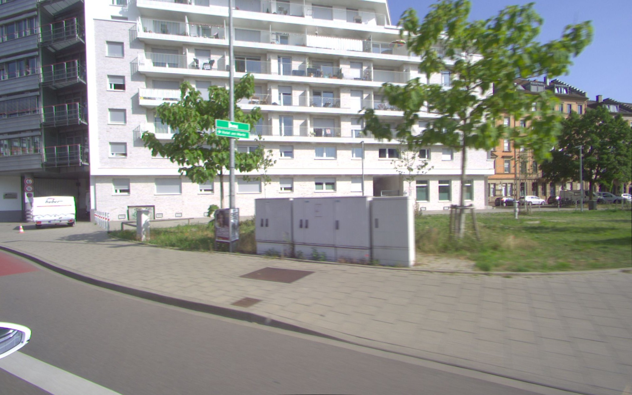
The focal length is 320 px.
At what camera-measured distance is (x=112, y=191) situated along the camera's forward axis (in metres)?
28.3

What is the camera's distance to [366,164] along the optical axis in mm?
32967

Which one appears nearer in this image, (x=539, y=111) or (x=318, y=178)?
(x=539, y=111)

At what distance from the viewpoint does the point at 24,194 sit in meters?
32.6

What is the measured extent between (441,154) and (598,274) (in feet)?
102

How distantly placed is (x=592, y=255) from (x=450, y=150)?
13.2 feet

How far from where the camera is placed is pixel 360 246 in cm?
690

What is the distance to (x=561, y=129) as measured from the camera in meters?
6.27

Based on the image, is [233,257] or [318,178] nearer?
[233,257]

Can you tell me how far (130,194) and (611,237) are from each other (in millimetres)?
31645

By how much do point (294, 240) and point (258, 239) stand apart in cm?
114

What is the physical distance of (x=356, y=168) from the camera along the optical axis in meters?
32.6

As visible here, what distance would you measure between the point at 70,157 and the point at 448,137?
101 feet

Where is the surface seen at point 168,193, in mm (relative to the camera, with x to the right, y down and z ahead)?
(-13402, -866, 29256)

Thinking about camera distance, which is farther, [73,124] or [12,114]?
[12,114]

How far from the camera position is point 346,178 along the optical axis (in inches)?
1300

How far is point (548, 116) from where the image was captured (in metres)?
6.22

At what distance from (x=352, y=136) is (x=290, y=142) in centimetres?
612

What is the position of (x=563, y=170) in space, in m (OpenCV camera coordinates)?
(30.14, -3.90, 39.40)

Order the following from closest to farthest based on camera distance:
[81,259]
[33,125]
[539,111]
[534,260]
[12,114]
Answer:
[539,111], [534,260], [81,259], [33,125], [12,114]

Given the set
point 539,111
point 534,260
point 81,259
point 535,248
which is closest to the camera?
point 539,111

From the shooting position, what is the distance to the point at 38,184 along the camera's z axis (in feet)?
110

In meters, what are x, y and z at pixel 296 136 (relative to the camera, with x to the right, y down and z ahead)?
(-1.89, -6.12, 30.77)
